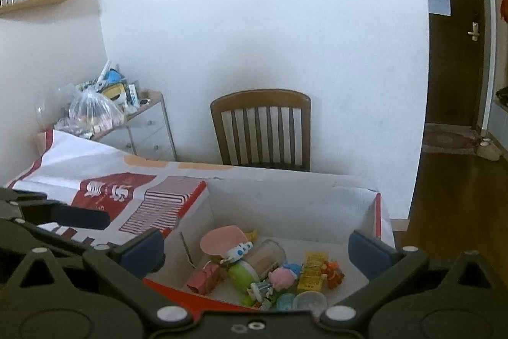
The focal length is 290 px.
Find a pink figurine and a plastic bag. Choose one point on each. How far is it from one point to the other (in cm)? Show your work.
Pink figurine: pixel (281, 278), depth ~ 34.4 cm
Plastic bag: pixel (94, 111), depth ~ 103.4 cm
Difference in the image plane ~ 80.0 cm
Depth difference = 103.4 - 34.4 = 69.0 cm
Distance = sqrt(difference in the image plane**2 + depth difference**2) = sqrt(80.0**2 + 69.0**2) = 105.6 cm
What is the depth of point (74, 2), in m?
1.076
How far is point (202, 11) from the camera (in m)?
1.147
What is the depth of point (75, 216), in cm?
20.3
